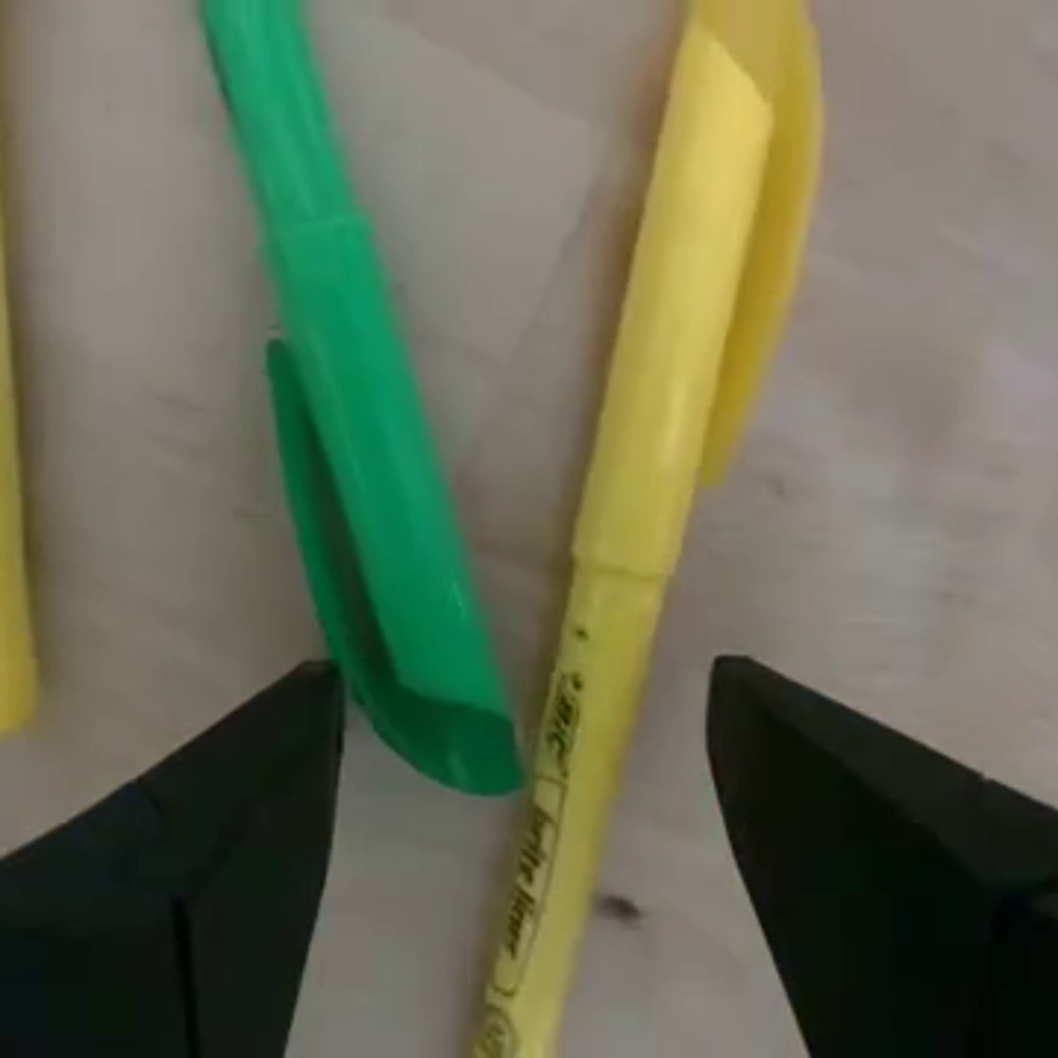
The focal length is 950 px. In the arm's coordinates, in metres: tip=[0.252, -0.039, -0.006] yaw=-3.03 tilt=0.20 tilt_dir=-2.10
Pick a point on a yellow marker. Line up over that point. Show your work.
Yellow marker: pixel (612, 618)
Where the gripper would land: (520, 694)
Error right in the picture ≈ 0.010 m
Error up in the picture ≈ 0.009 m
Picture right, in the arm's axes = (cos(yaw), sin(yaw)) = (cos(-3.03), sin(-3.03)) = (-0.994, -0.111)
Picture up, in the arm's axes = (-sin(yaw), cos(yaw)) = (0.111, -0.994)
Move = error right × picture right + error up × picture up = 0.010 × (-0.994, -0.111) + 0.009 × (0.111, -0.994) = (-0.009, -0.010) m
Target = tip + move = (0.252, -0.039) + (-0.009, -0.010) = (0.243, -0.049) m
Distance to move = √((-0.009)² + (-0.010)²) = 0.013 m
Lined up before the move (within 0.02 m)? 0.013 < 0.02, so yes
